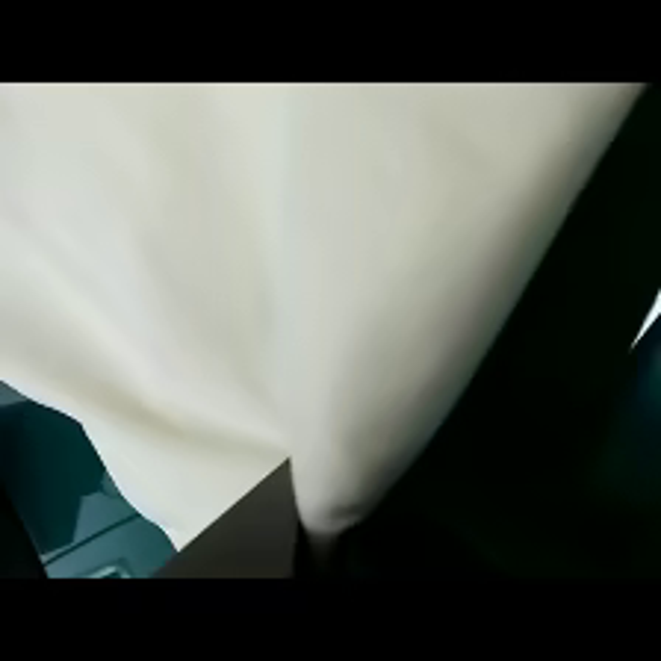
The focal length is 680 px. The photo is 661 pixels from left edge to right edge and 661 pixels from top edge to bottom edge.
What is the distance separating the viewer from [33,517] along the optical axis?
0.484m

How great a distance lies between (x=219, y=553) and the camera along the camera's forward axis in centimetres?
11.1

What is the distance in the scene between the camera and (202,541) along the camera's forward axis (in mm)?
116
